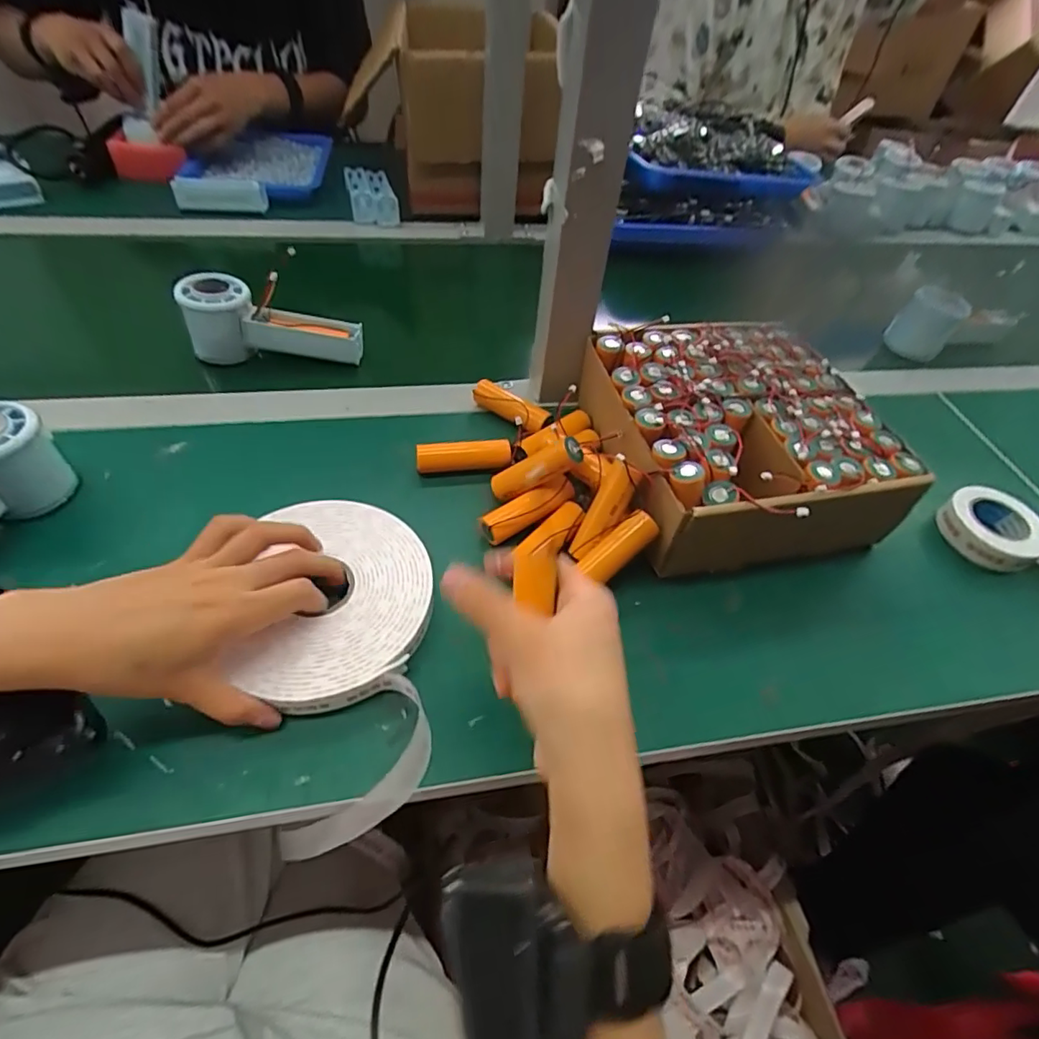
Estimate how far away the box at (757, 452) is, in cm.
42.0
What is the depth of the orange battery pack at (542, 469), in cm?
38.9
